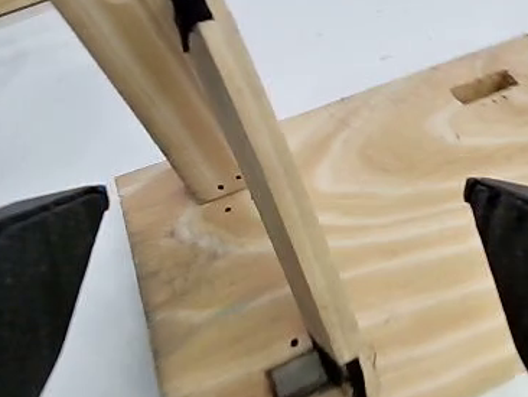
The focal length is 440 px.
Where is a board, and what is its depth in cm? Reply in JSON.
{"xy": [385, 156], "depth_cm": 18.6}
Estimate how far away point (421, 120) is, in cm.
19.4
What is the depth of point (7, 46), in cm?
29.9
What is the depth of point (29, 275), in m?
0.071
